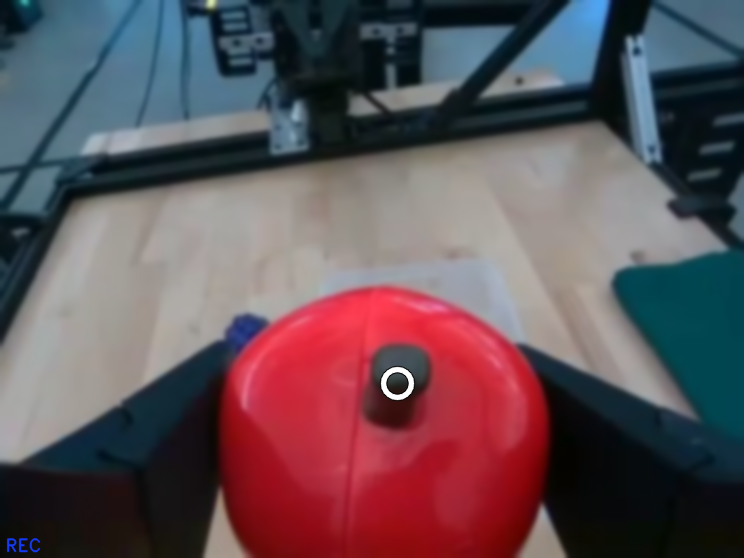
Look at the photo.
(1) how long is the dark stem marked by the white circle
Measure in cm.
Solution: 1.1 cm
